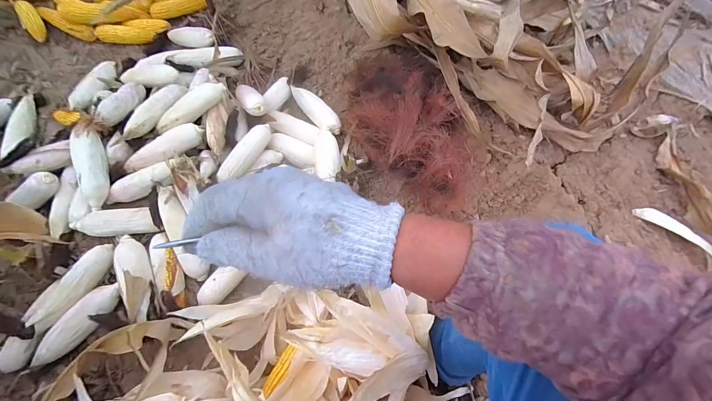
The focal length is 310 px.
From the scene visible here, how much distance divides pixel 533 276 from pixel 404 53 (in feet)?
2.66

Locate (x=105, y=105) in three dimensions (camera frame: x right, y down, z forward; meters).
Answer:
(-0.608, -0.232, 0.762)

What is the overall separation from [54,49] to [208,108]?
673 mm

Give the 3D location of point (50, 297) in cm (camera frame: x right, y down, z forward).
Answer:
(-62.0, 19.7, 63.7)

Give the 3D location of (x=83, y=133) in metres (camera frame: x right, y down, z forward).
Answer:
(-0.643, -0.157, 0.740)

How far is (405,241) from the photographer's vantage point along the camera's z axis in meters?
0.20

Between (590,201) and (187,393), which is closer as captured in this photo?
(187,393)

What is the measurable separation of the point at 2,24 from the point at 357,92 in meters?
1.19

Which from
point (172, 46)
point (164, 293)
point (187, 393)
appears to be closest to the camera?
point (187, 393)

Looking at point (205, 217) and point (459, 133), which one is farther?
point (459, 133)

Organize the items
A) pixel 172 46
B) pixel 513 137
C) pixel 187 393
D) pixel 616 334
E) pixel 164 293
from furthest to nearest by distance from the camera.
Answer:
pixel 172 46 → pixel 513 137 → pixel 164 293 → pixel 187 393 → pixel 616 334

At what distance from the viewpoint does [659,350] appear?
181 mm

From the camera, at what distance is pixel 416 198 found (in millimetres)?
746

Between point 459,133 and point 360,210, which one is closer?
point 360,210

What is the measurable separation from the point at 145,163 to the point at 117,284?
28.0cm

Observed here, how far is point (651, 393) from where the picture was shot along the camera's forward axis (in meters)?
0.17

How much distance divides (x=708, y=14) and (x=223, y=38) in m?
1.54

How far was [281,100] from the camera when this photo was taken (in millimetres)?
877

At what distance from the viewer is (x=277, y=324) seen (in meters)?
0.65

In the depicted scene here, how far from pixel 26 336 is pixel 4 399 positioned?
11.8 centimetres

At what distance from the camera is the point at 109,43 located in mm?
1064

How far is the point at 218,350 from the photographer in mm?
527

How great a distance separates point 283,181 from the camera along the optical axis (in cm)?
21.2
